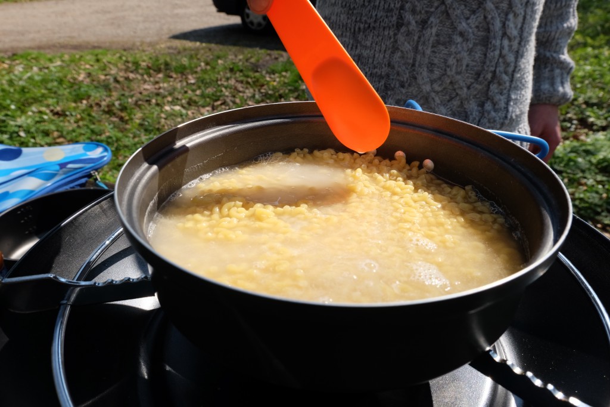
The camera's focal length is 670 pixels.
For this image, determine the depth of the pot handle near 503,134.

39.6 cm

